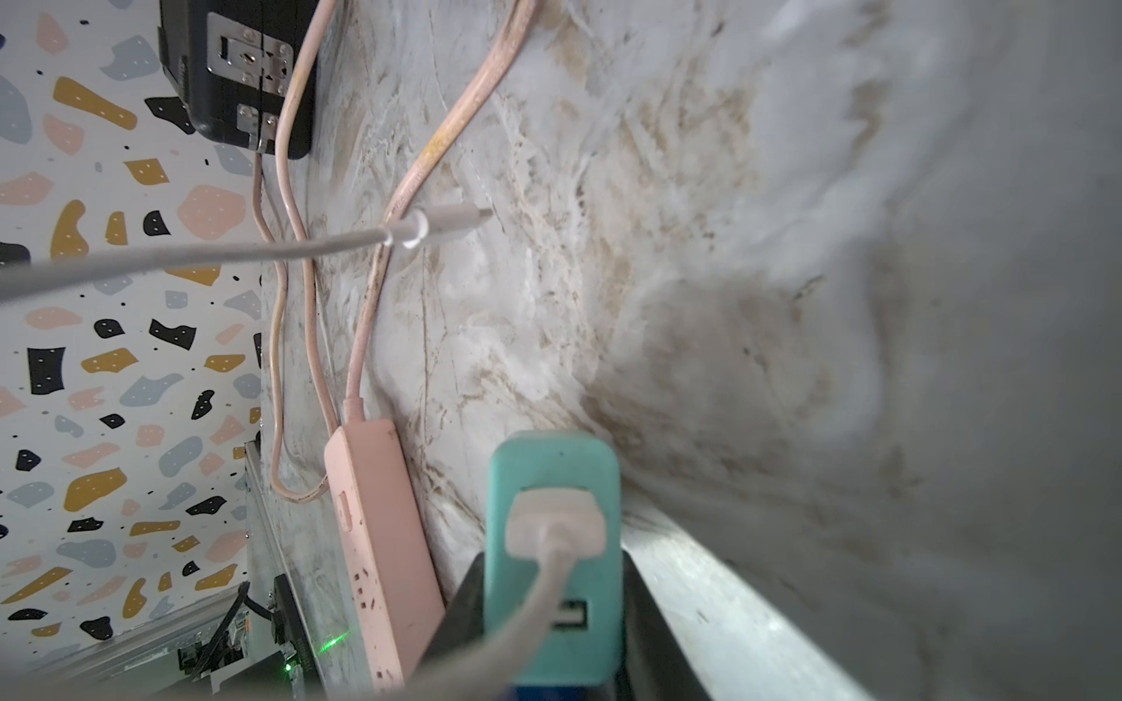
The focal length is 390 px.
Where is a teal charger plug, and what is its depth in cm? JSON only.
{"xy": [539, 458], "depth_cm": 8.3}
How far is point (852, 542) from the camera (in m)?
0.077
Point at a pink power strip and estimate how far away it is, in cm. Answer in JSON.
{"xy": [399, 604], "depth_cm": 18.0}
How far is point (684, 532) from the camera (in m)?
0.101
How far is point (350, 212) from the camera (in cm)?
23.6
